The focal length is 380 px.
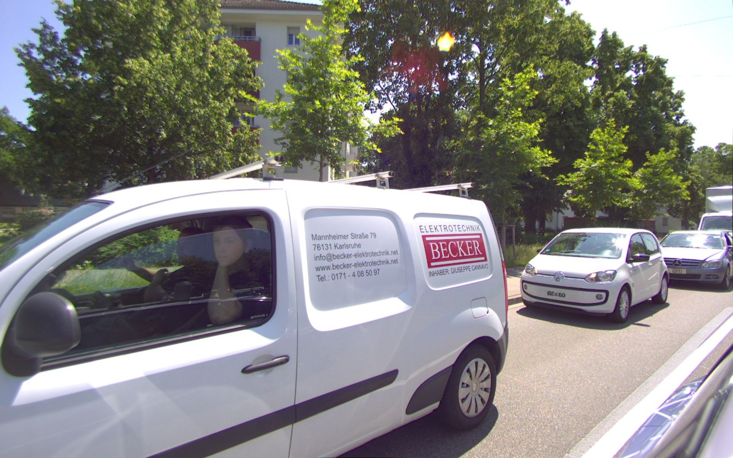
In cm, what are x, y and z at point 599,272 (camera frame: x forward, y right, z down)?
(609, 382, 74)

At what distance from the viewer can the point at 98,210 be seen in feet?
5.03

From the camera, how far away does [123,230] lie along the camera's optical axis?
5.00 feet

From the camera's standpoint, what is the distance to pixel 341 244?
2.18 meters

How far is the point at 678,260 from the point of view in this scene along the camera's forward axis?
9.76 metres

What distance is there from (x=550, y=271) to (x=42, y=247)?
6.76 m

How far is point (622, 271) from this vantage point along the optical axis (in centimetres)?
599

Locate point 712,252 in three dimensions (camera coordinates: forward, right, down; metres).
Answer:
(9.77, 9.06, 0.68)

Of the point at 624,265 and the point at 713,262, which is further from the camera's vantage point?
the point at 713,262

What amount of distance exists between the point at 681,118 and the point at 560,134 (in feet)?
67.5

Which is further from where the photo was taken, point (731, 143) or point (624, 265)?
point (731, 143)

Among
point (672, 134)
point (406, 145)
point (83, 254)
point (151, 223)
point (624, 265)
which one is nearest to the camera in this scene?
point (83, 254)

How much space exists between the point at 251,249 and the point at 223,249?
147 millimetres

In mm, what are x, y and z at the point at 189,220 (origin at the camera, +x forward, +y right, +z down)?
(1699, -773, -19)

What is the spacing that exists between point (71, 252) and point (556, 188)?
2691 cm

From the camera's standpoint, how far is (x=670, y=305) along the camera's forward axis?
717cm

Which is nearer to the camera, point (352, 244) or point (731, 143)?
point (352, 244)

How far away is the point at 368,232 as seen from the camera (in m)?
2.37

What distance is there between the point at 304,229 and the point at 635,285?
20.9 feet

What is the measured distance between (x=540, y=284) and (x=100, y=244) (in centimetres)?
659

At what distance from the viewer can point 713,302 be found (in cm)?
755

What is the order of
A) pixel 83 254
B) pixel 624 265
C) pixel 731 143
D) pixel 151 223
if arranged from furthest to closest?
pixel 731 143
pixel 624 265
pixel 151 223
pixel 83 254

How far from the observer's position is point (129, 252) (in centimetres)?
272
